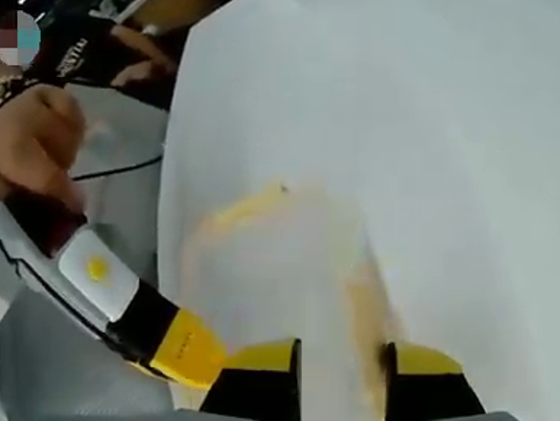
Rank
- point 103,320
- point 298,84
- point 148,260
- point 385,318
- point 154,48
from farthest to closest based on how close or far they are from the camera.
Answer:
1. point 154,48
2. point 148,260
3. point 298,84
4. point 385,318
5. point 103,320

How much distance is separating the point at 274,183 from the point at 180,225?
118 mm

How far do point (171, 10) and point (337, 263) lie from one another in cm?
151.9

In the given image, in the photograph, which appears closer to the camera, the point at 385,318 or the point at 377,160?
the point at 385,318

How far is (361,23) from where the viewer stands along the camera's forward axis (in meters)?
0.294

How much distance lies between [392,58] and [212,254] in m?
0.247

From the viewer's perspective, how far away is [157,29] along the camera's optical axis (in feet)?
3.991

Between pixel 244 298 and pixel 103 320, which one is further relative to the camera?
pixel 244 298

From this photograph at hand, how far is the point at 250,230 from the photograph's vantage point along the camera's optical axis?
0.259 metres

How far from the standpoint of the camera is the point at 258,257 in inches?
9.62

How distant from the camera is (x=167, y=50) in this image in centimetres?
109.9

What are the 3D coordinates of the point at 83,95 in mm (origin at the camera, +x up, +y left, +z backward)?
(156, 284, -347)

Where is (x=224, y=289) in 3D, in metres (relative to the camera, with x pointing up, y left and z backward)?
(-0.066, 0.049, -0.252)

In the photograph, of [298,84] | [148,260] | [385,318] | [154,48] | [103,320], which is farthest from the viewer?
[154,48]

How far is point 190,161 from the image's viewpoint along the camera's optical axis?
1.126 feet

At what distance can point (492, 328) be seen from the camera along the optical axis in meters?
0.140

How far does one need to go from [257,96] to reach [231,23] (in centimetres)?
24.3

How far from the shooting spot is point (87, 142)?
340 mm

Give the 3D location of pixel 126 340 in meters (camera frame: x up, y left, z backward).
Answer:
(-0.041, 0.052, -0.086)

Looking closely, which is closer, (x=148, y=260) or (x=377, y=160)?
(x=377, y=160)

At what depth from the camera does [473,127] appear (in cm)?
18.9

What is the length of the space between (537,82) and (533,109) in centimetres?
3.4

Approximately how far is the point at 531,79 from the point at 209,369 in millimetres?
292
